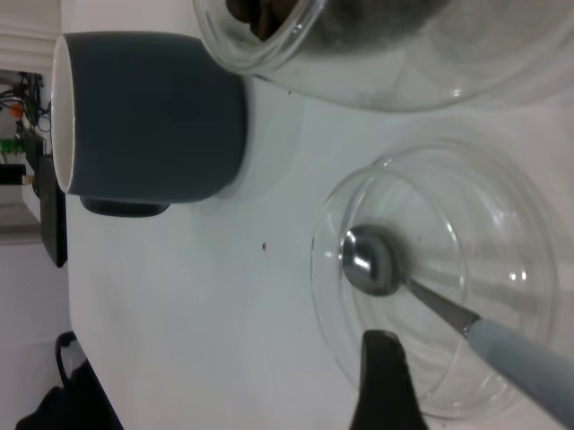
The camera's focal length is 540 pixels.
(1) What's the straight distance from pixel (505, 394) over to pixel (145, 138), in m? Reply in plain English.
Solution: Going straight from pixel (505, 394) to pixel (145, 138) covers 0.194 meters.
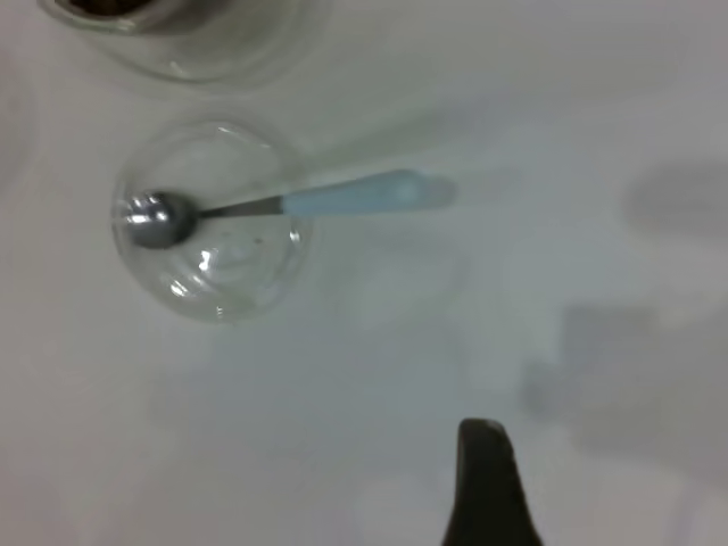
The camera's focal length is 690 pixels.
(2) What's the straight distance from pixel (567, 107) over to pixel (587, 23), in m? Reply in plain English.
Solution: Going straight from pixel (567, 107) to pixel (587, 23) covers 0.032 meters.
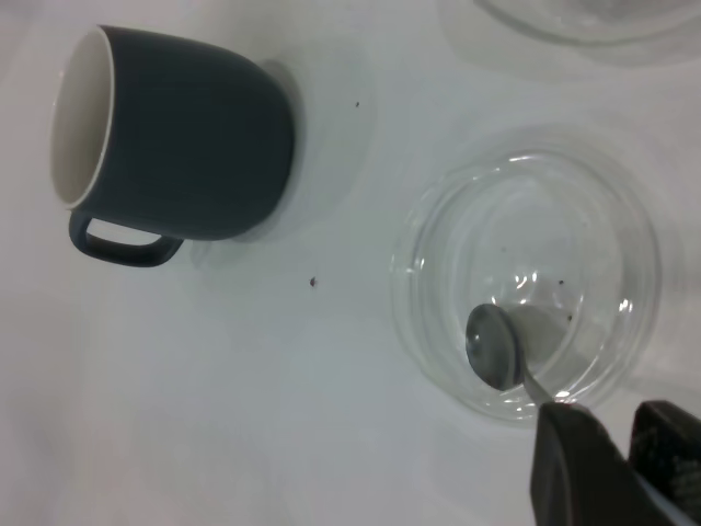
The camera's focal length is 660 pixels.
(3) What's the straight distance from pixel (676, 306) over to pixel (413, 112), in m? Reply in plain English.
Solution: Going straight from pixel (676, 306) to pixel (413, 112) covers 0.127 meters.
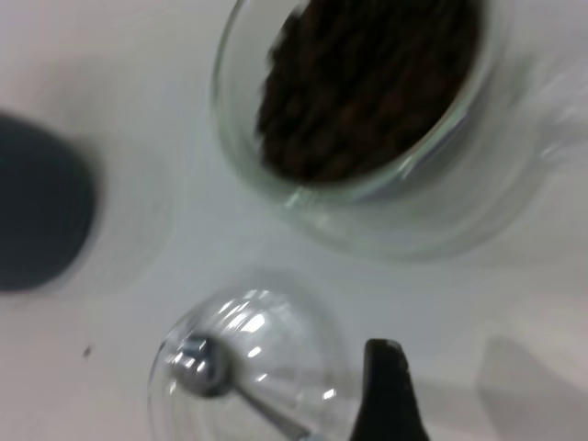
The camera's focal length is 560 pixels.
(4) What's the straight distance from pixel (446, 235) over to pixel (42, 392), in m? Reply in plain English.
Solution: Going straight from pixel (446, 235) to pixel (42, 392) covers 0.239 meters.
